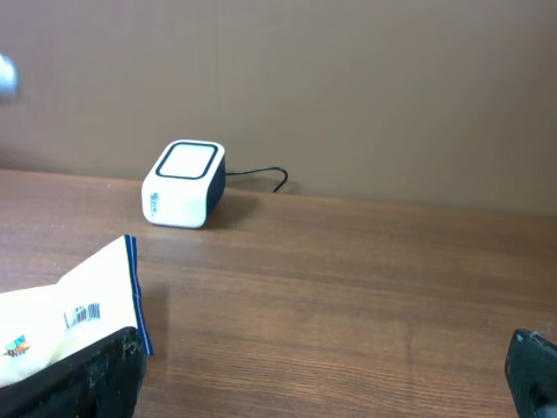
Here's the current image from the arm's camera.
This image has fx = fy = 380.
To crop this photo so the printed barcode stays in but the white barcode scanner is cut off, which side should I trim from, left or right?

right

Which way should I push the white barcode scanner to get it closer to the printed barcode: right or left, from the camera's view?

left

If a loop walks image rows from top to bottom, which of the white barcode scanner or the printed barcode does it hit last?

the printed barcode

